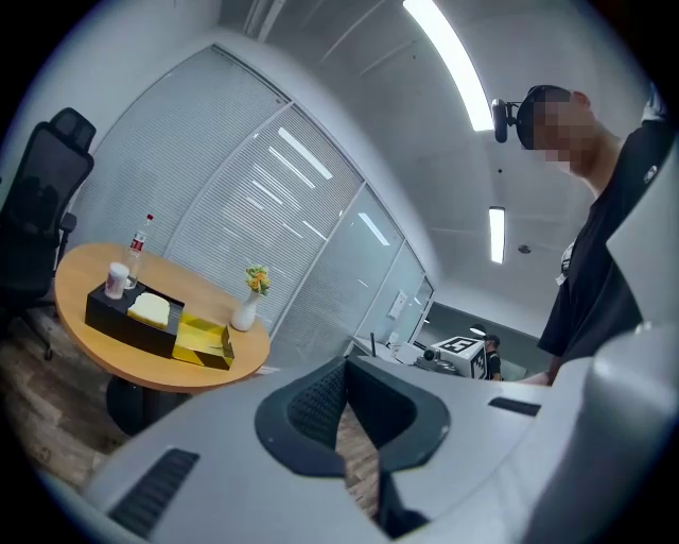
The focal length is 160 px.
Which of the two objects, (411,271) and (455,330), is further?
(455,330)

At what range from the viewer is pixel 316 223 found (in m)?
1.464

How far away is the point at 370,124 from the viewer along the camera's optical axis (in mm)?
1556

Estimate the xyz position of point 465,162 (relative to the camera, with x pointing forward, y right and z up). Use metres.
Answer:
(1.693, 1.792, 1.604)

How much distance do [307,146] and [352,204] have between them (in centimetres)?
73.8

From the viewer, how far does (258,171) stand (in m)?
1.069

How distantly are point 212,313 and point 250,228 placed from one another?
0.763 meters

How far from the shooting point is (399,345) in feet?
9.657

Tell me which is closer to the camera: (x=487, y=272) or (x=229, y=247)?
(x=229, y=247)

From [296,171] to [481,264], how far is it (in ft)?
13.662

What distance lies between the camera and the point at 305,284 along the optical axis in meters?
1.531

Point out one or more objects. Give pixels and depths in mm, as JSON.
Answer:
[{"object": "yellow box", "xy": [204, 342], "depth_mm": 418}]

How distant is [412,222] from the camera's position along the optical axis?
2.378 metres

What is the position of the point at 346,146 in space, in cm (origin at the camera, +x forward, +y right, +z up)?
(145.5, 5.5, 135.9)

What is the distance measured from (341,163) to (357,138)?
43.1cm

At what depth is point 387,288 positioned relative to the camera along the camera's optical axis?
232.3 centimetres

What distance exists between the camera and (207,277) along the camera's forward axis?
102.4 centimetres

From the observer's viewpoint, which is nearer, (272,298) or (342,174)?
(272,298)
